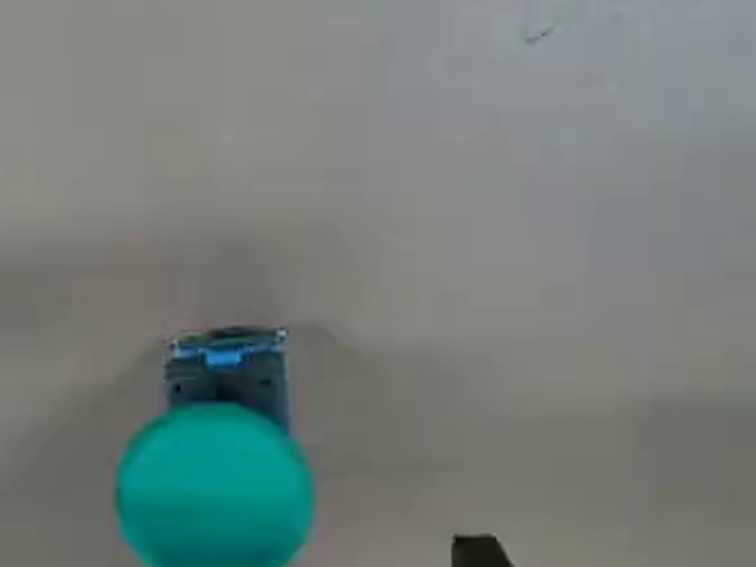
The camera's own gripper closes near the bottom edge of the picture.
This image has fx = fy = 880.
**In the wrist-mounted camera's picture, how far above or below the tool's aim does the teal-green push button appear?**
Looks like 0.7 centimetres up.

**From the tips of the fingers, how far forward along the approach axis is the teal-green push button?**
Roughly 1.2 centimetres.

